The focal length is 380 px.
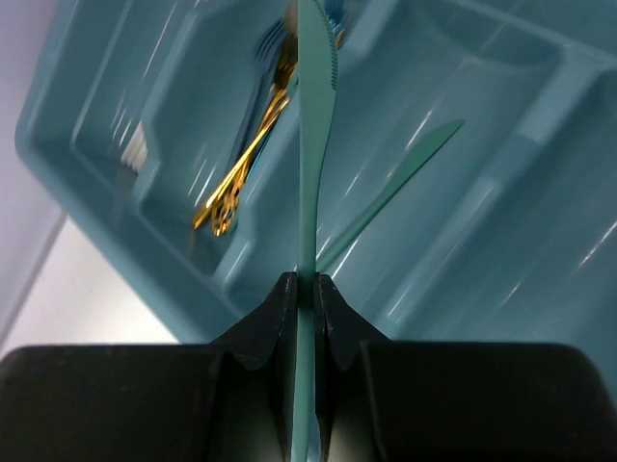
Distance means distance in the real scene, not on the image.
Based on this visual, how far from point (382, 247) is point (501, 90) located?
0.13m

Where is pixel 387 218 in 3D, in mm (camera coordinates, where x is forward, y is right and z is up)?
(281, 60, 8)

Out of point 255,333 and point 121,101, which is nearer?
point 255,333

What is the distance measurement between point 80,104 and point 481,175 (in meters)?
0.37

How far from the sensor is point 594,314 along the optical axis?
219 millimetres

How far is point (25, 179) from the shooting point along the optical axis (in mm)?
450

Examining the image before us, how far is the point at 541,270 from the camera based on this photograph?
0.23m

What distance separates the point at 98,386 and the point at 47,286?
0.56 metres

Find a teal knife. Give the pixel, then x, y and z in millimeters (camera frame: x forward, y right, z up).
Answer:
[315,115], at (138, 4, 41)

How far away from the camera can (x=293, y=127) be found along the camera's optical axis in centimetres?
23.8

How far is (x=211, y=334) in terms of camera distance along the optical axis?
0.26 m

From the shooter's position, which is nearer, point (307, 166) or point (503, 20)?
point (307, 166)

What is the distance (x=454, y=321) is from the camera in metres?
0.25

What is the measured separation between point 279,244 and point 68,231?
33.0cm

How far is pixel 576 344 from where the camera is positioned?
0.22 m

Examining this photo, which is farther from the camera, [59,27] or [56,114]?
[56,114]

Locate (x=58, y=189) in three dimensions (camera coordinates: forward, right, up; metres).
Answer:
(0.326, -0.214, 0.035)

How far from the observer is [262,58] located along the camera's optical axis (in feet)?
1.04
